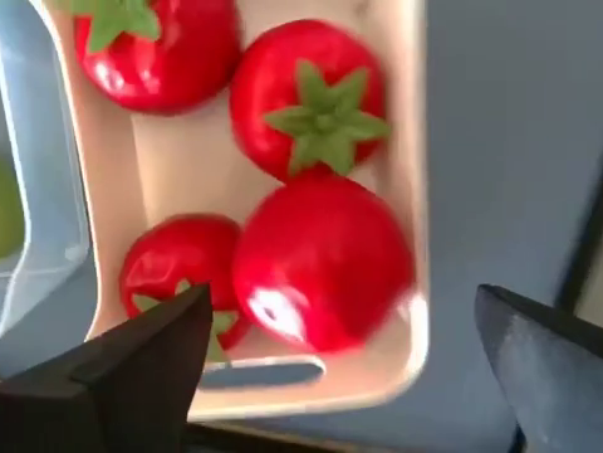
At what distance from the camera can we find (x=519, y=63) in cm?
23.1

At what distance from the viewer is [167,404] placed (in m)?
0.081

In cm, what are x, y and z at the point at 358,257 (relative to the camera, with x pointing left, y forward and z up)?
(-2.0, 14.4, -1.1)

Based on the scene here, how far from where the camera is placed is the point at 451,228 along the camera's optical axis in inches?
9.98

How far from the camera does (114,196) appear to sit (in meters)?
0.195

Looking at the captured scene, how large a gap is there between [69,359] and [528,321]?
3.38 inches

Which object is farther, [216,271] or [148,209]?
[148,209]

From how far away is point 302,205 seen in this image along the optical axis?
5.91 inches

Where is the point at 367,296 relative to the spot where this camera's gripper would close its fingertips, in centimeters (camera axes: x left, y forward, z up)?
(-1.1, 3.6, -0.5)

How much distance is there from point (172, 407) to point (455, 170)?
21.3 centimetres

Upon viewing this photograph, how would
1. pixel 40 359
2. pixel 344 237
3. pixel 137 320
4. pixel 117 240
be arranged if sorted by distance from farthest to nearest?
1. pixel 40 359
2. pixel 117 240
3. pixel 344 237
4. pixel 137 320

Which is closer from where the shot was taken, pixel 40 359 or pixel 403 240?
pixel 403 240

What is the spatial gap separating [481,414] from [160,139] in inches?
11.03

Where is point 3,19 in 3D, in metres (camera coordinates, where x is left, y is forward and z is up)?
(0.123, 0.170, 0.086)

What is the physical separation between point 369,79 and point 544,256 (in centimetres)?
17.8

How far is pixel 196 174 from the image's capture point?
22.1 cm

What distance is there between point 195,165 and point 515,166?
0.190 m

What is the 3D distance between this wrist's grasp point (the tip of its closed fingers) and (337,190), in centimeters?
5.6

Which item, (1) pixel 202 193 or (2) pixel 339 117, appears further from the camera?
(1) pixel 202 193

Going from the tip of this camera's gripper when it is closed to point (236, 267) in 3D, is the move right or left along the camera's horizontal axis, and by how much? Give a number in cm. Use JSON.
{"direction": "left", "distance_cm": 3.7}

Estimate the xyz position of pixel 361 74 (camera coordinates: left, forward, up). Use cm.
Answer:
(-2.4, 16.1, 6.0)

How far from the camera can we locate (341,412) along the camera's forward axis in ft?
0.931

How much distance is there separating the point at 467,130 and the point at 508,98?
1.14 inches

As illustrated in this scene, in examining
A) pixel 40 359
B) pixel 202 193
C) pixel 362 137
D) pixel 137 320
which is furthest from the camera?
pixel 40 359

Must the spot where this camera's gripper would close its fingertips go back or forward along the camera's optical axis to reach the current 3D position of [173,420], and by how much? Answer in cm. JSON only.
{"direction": "back", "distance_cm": 2.4}

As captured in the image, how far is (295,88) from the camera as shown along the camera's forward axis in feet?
0.525

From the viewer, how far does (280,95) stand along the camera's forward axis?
0.160 metres
